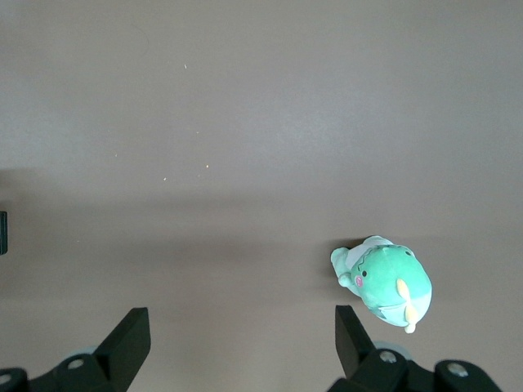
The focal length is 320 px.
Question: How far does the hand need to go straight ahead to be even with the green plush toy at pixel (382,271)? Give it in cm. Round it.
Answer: 25 centimeters.

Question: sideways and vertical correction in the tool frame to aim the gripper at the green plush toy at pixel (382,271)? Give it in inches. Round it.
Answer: Right by 7 inches / down by 3 inches.

